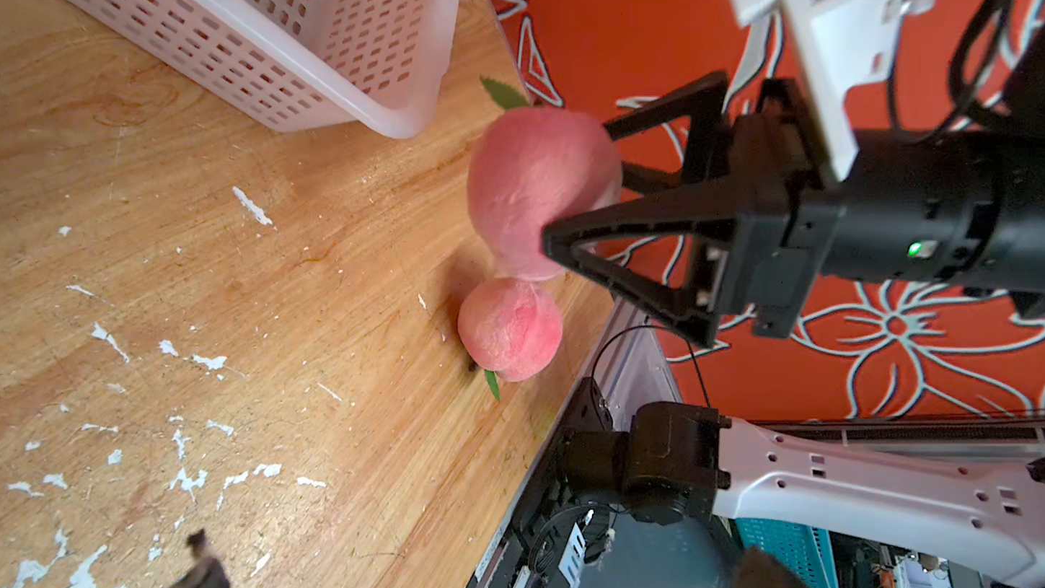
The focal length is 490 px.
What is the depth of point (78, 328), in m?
0.219
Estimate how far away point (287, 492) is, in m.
0.277
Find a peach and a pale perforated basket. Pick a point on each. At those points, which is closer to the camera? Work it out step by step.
Peach: at (510, 313), depth ~ 36.1 cm
Pale perforated basket: at (312, 60), depth ~ 21.1 cm
Comparison: 21.1 < 36.1
Closer to the camera: pale perforated basket
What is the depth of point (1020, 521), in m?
0.339
